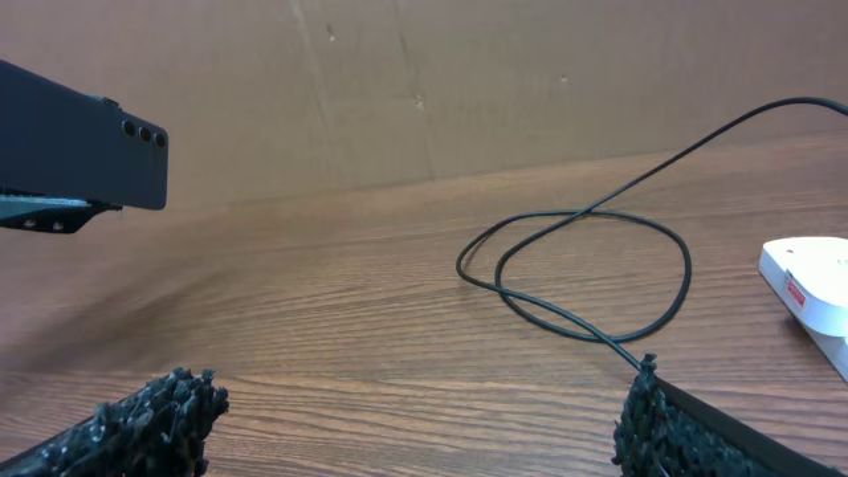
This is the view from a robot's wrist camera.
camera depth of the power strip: 0.31 meters
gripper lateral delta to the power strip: Right by 0.27 meters
